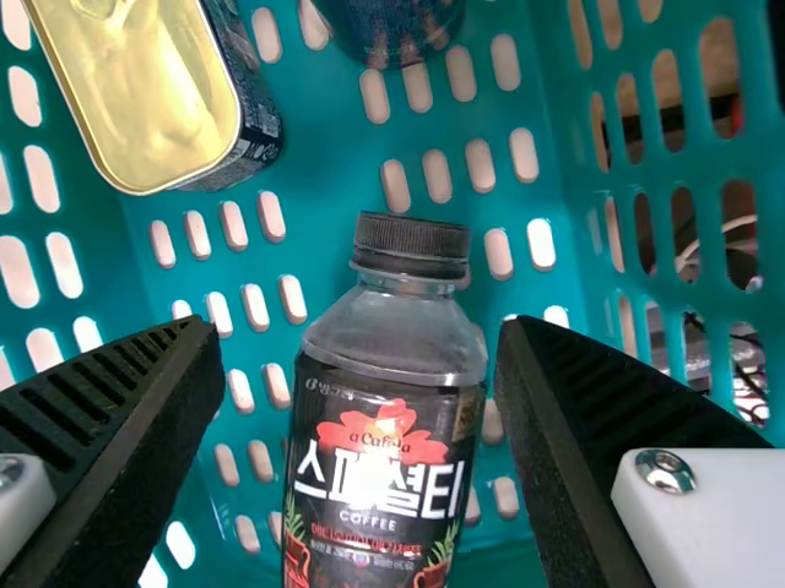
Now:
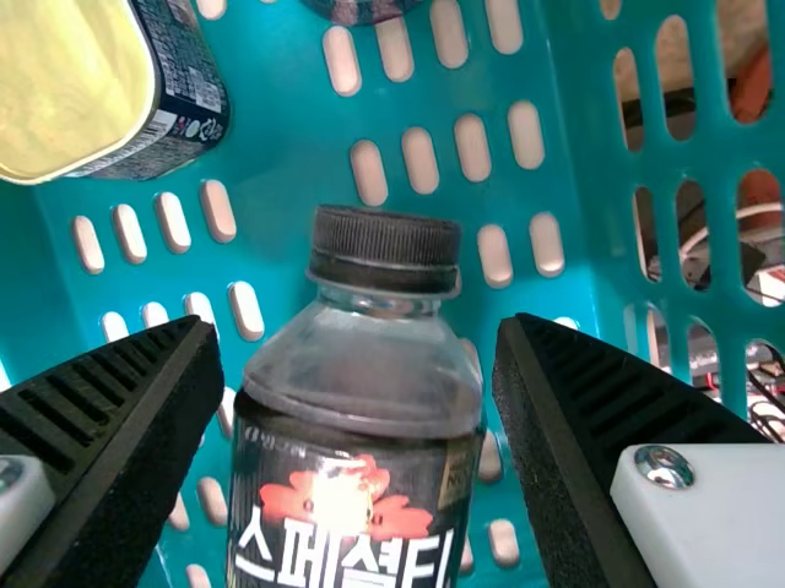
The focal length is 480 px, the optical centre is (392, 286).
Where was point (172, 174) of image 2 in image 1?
[235, 186]
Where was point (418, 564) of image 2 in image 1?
[437, 485]
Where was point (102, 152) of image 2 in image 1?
[197, 171]
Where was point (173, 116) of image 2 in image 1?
[248, 143]
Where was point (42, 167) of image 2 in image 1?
[150, 182]
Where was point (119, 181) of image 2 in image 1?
[193, 192]
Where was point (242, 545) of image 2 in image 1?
[300, 472]
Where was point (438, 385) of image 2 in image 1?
[453, 347]
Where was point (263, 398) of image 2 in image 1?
[320, 356]
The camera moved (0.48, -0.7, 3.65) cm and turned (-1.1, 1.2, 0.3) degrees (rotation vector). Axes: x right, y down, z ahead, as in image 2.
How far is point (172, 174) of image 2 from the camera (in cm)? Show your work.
Same point in image 1: (235, 186)
Lens distortion: small
With the camera's turn undone = (235, 186) rotated by (1.1, -1.2, -0.3) degrees = (223, 176)
Disparity in x = 223 - 172 = 51 px
Pixels from centre = 223 - 392 = -169 px
Depth = (focal length * move right - pixels from centre * move ahead) / disparity = (480 * 0.48 - (-169) * 3.65) / 51 = (230.4 - (-616.85)) / 51 = 847.25 / 51 = 16.6 cm
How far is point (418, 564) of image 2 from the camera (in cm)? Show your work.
Same point in image 1: (437, 485)
Lens distortion: small
With the camera's turn undone = (437, 485) rotated by (1.1, -1.2, -0.3) degrees = (428, 474)
Disparity in y = 474 - 564 = -90 px
Pixels from centre = 474 - 286 = 188 px
Depth = (focal length * move down - pixels from centre * move ahead) / disparity = (480 * (-0.7) - 188 * 3.65) / (-90) = (-336 - 686.2) / (-90) = -1022.2 / (-90) = 11.4 cm
